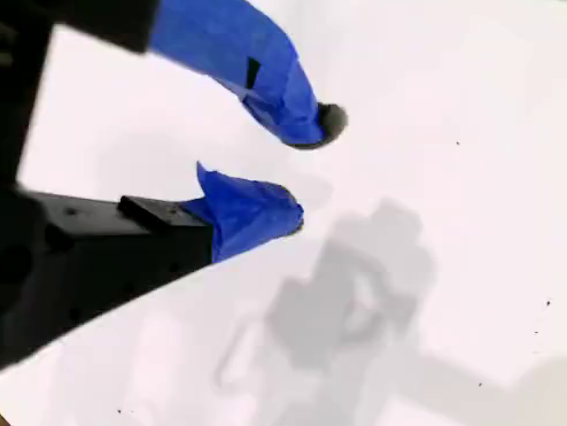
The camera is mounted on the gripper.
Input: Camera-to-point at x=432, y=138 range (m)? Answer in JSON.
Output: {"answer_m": 0.159}
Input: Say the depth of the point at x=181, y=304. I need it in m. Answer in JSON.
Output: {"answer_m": 0.211}
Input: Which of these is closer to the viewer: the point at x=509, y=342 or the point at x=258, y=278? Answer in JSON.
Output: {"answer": "point at x=509, y=342"}
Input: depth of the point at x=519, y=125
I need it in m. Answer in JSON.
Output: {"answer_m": 0.145}
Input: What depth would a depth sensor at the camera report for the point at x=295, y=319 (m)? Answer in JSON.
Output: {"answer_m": 0.182}
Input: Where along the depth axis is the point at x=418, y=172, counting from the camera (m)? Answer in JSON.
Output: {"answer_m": 0.161}
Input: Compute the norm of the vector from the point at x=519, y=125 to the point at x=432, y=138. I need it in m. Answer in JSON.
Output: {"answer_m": 0.029}
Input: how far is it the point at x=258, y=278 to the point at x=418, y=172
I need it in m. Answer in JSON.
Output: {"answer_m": 0.078}
